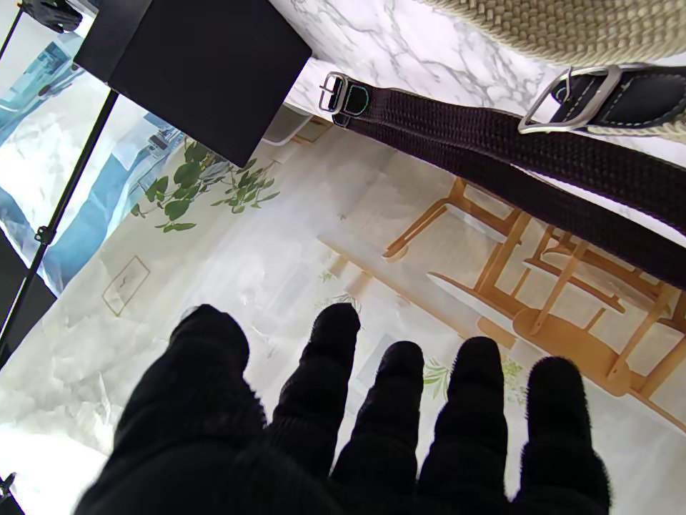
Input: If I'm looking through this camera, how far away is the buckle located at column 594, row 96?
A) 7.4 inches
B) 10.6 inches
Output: A
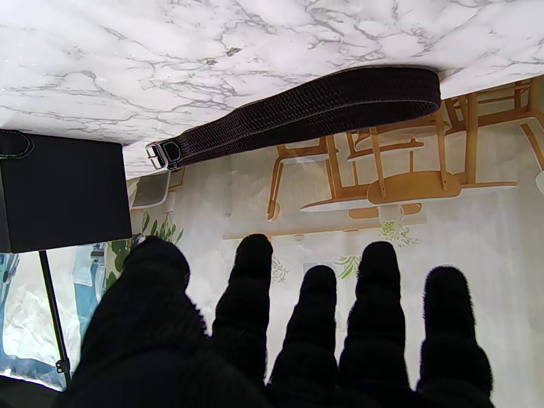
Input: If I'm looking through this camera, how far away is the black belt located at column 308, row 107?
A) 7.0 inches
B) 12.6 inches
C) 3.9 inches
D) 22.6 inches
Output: B
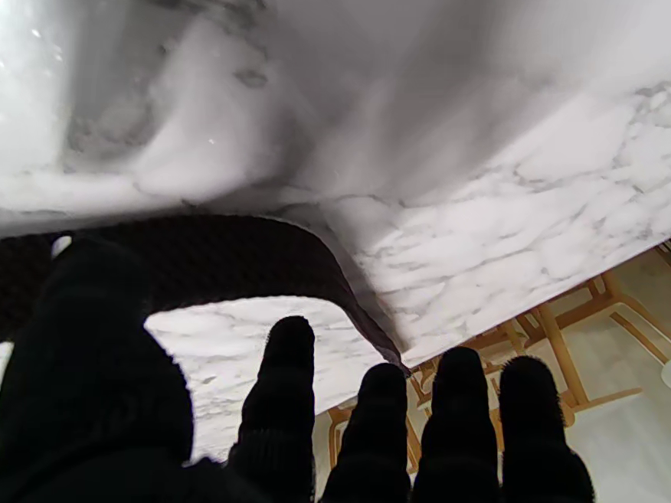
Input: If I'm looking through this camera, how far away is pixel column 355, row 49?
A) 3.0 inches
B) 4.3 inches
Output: B
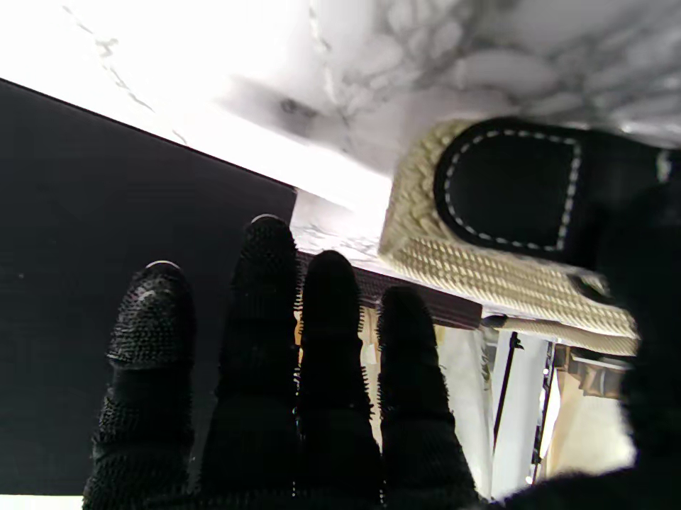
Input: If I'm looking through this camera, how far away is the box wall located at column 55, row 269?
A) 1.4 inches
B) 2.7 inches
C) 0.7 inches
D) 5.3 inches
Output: D
